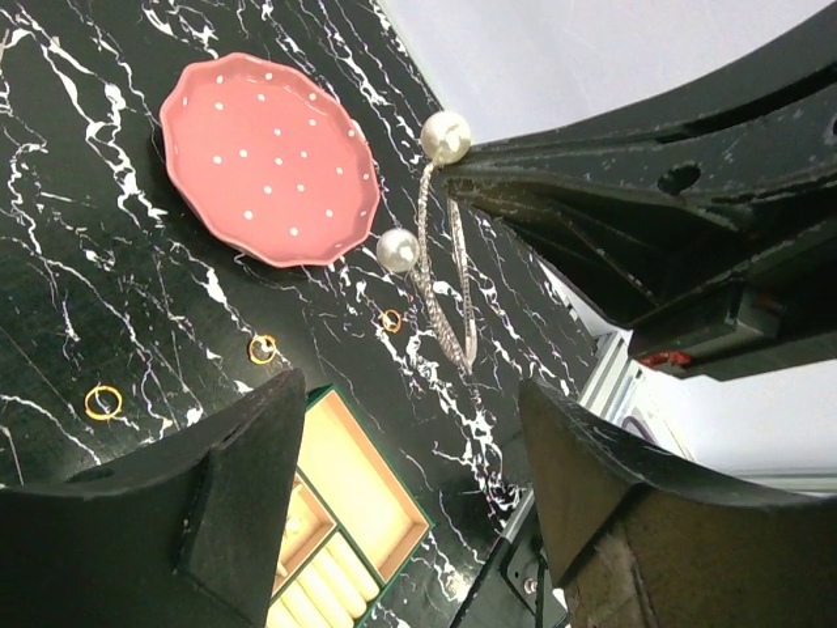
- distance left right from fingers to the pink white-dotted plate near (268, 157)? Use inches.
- Left 5.3 in
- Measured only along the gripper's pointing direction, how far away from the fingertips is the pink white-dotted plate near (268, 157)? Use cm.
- 31.4 cm
